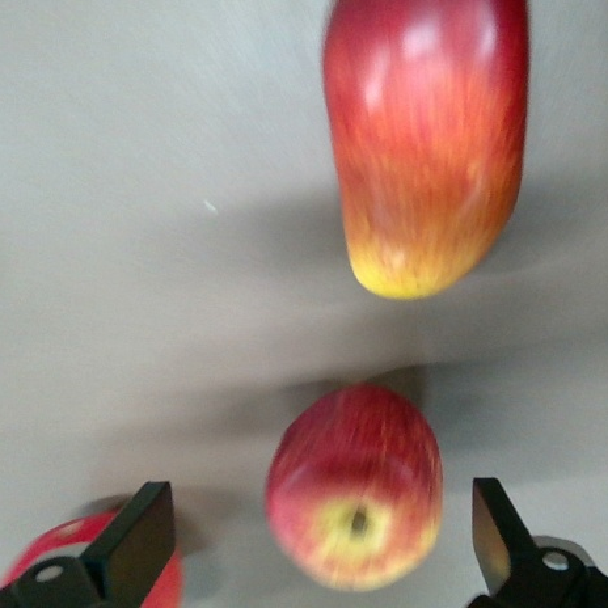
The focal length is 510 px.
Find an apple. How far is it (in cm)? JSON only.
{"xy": [355, 486], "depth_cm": 17.3}
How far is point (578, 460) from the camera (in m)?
0.239
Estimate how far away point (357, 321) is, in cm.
22.1
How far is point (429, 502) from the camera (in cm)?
18.2
